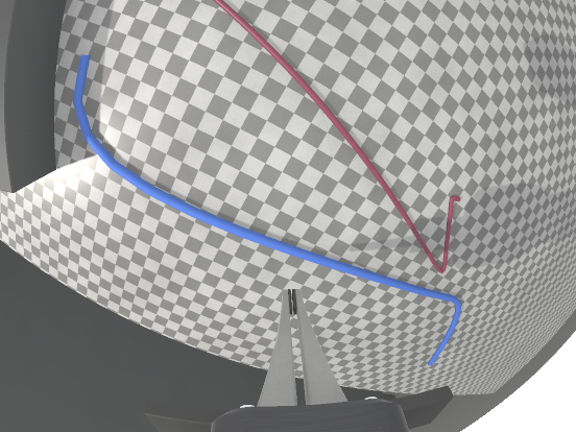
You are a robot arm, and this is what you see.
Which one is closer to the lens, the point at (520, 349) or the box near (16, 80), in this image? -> The box near (16, 80)
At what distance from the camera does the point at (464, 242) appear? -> 0.193 metres
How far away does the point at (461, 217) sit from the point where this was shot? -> 0.182 metres
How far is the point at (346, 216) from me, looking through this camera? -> 0.174 metres
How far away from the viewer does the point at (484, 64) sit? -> 0.133 metres
